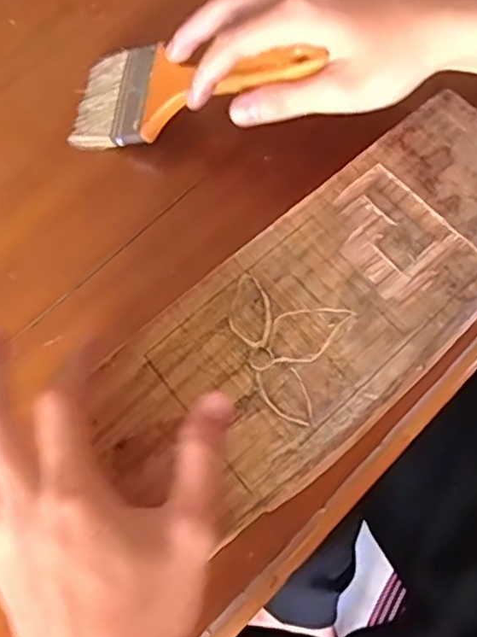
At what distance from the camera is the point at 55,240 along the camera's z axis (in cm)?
43.7

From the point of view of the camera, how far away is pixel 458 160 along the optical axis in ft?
1.270

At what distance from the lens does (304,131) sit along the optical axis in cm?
44.1

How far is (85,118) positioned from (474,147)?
0.853 feet

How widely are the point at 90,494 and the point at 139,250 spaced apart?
0.176m

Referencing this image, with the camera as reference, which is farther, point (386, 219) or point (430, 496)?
point (430, 496)

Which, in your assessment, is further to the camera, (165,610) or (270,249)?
(270,249)

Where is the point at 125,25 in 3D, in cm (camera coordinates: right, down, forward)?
(-8.5, -21.9, 48.7)

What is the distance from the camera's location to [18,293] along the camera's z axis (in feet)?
1.387

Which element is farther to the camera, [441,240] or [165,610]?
[441,240]

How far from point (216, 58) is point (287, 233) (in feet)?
0.357

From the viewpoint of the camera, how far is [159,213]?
436 millimetres

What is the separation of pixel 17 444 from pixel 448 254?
0.805ft

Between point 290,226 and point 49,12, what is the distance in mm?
271

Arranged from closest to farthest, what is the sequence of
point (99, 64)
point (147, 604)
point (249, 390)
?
point (147, 604), point (249, 390), point (99, 64)

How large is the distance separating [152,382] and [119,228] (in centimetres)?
12.3

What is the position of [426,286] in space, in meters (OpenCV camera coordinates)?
(0.106, -0.018, 0.366)

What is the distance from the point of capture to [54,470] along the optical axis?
0.295 meters

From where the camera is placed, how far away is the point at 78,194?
44.7 centimetres

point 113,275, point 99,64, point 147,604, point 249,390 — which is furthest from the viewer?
point 99,64

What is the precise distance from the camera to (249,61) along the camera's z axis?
37.5cm

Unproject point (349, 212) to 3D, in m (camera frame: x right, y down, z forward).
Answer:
(0.066, -0.063, 0.385)

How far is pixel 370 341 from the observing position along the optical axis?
1.180 ft
